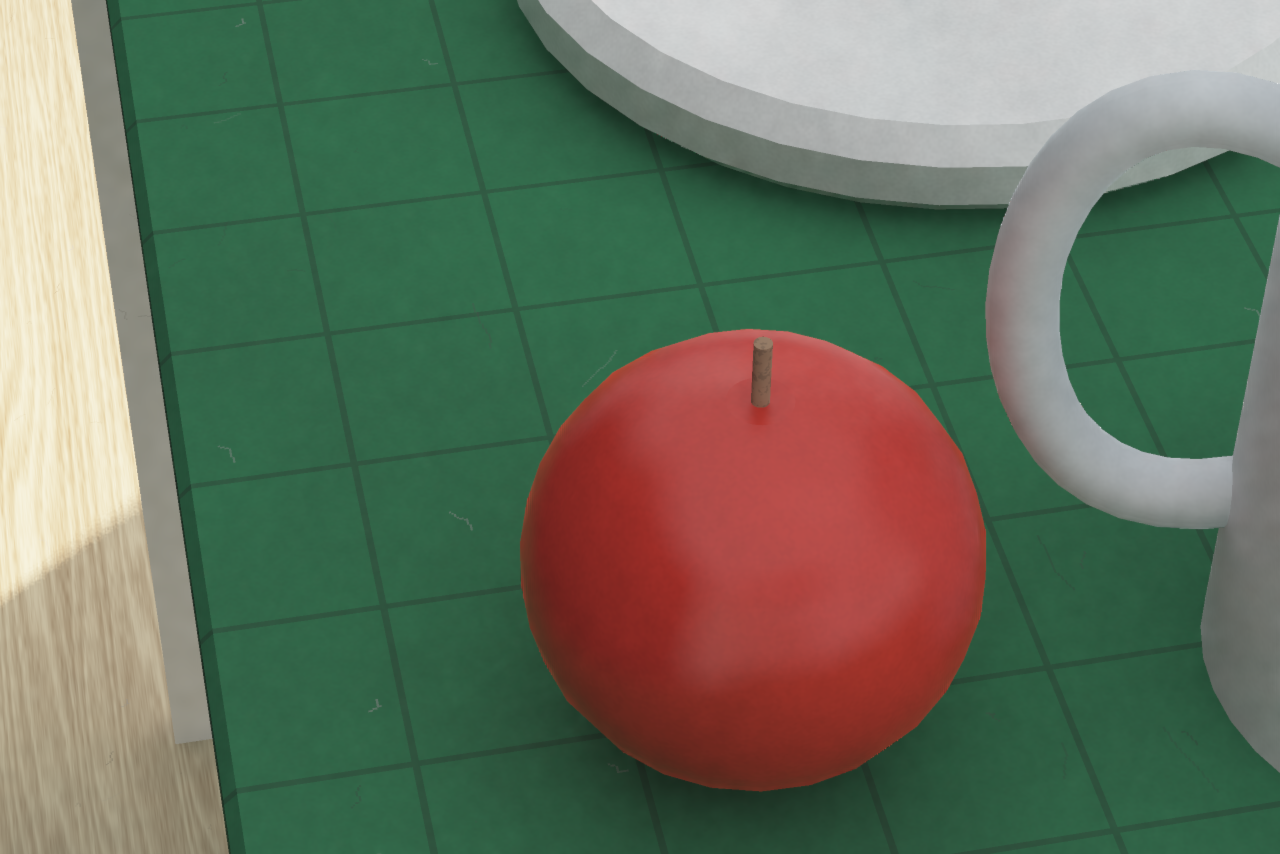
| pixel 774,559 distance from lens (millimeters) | 396 |
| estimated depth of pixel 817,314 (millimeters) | 508 |
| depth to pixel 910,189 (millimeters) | 520 |
